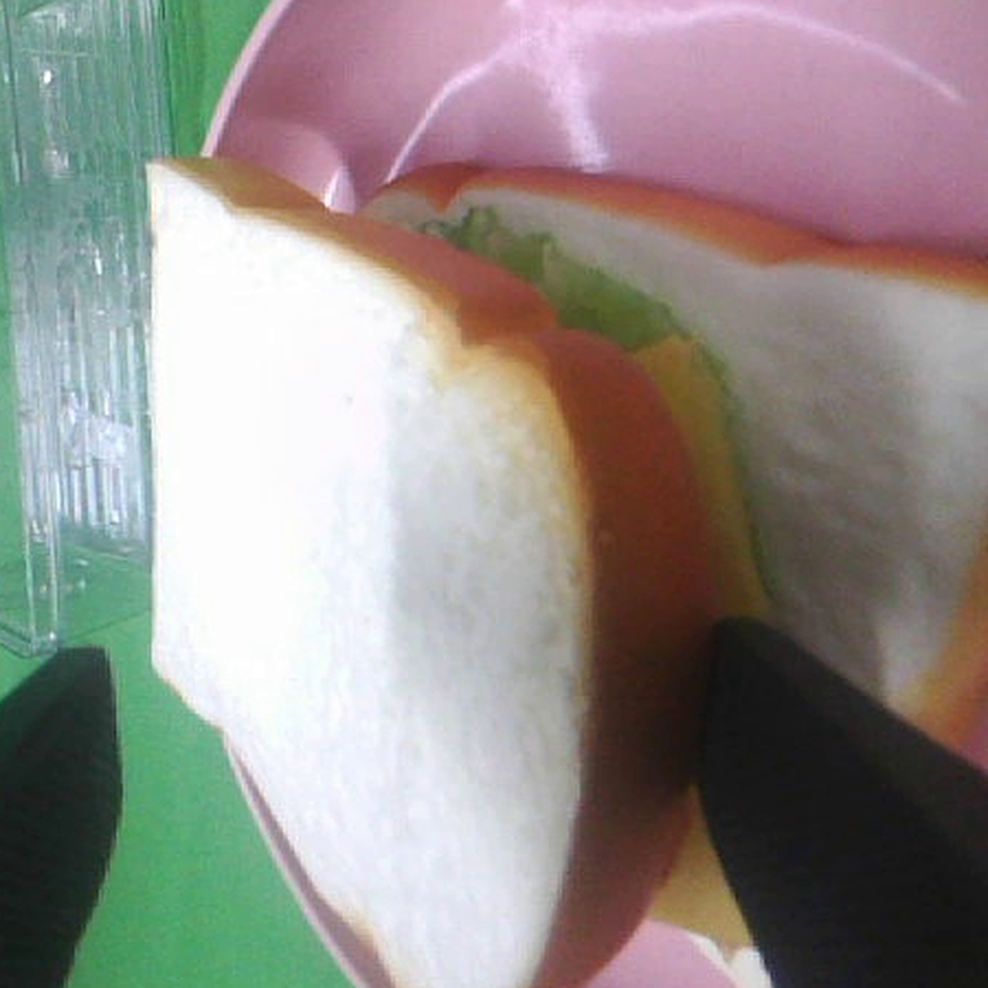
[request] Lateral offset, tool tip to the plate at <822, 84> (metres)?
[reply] right by 0.061 m
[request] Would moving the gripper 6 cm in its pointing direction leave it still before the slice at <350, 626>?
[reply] no
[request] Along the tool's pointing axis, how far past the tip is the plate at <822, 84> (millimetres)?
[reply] 57 mm
